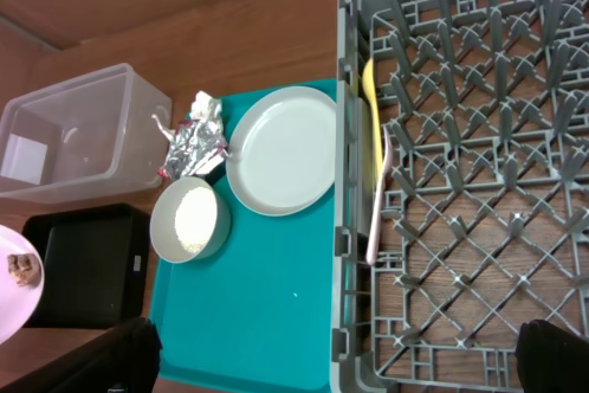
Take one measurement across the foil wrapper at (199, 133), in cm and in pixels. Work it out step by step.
Physical span ≈ 8.1 cm
Endpoints: (167, 138), (222, 131)
Span in pixels = √((222 − 167)² + (138 − 131)²) = 55 px
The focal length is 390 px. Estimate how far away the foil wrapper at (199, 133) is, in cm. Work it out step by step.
Distance from the camera = focal length × physical span / span in pixels = 390 × 8.1 / 55 = 57.4 cm
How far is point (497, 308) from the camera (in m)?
0.383
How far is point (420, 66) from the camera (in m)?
0.488
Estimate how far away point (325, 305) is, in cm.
46.3
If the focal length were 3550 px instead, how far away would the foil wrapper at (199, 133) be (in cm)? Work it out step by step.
Distance from the camera = focal length × physical span / span in pixels = 3550 × 8.1 / 55 = 522.8 cm
